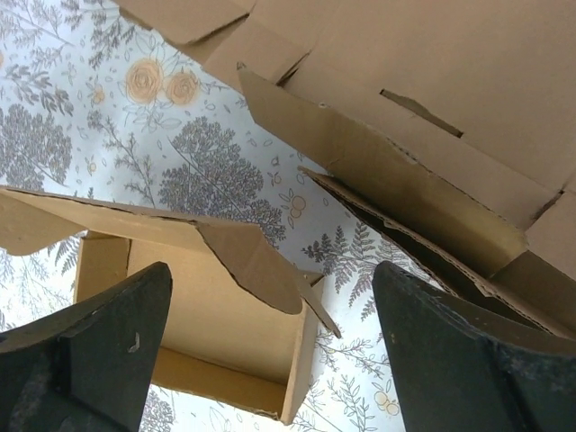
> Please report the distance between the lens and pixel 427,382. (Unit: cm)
9.6 cm
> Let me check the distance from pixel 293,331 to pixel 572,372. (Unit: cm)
25.4 cm
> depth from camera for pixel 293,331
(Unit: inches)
11.5 in
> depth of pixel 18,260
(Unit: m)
0.385 m
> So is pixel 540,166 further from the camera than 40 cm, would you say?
nope
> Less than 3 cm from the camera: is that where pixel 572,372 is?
nope
